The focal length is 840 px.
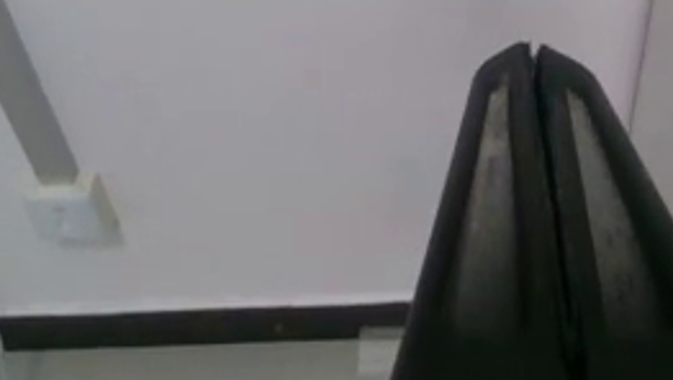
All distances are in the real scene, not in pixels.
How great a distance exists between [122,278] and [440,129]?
1.147ft

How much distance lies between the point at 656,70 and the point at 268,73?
0.957ft

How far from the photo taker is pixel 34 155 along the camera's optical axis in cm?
70.7

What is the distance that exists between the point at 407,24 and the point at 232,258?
12.18 inches

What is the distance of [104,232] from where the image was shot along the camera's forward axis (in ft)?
2.532

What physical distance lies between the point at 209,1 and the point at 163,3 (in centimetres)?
3.3

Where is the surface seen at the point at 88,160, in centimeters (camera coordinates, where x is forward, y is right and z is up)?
(72.7, -20.1, 2.6)

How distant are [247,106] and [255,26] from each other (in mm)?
78

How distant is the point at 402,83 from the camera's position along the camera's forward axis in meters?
0.651

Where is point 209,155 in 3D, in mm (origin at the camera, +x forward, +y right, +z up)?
(716, -103, 30)

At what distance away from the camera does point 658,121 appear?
581mm

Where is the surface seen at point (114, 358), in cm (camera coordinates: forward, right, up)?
(90.8, -22.1, -16.8)

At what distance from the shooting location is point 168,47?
639mm

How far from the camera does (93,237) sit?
0.774 metres

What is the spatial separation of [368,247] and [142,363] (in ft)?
0.897

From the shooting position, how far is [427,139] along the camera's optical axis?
69.2 cm

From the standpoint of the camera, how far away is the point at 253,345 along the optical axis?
0.899 metres

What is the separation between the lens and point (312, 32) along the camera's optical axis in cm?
62.1
